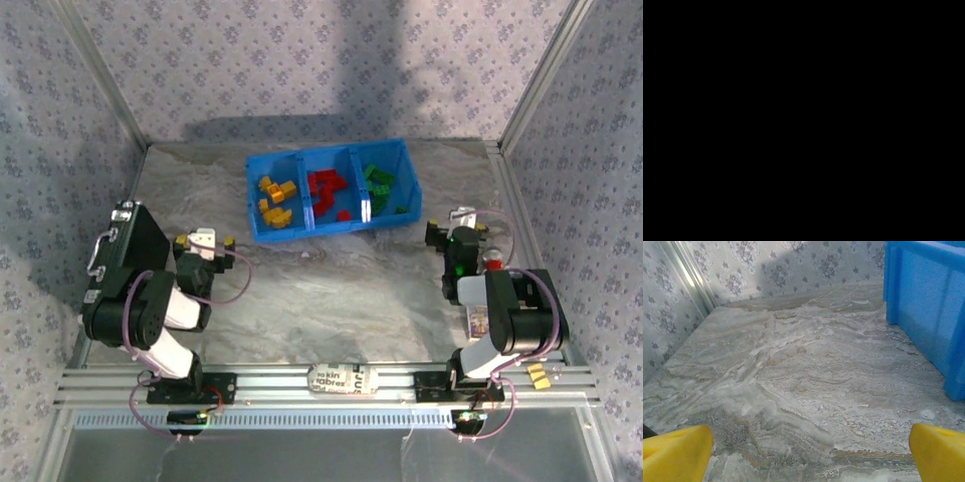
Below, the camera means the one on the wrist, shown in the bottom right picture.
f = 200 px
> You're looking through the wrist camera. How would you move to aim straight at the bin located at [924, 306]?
right by 4.5 in; up by 1.5 in
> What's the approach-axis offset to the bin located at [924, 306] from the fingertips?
~5.2 in
